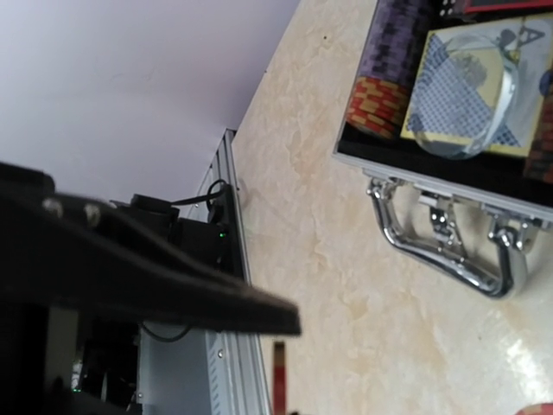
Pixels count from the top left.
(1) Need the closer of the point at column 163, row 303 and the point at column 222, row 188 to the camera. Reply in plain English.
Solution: Pretty sure it's the point at column 163, row 303.
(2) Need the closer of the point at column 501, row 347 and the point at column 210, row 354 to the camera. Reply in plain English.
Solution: Pretty sure it's the point at column 501, row 347.
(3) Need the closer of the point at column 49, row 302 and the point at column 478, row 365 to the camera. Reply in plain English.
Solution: Pretty sure it's the point at column 49, row 302.
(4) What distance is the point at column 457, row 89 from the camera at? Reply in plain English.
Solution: Around 20.0 cm.
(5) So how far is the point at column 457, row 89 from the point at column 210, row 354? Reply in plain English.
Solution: Estimated: 42.4 cm.
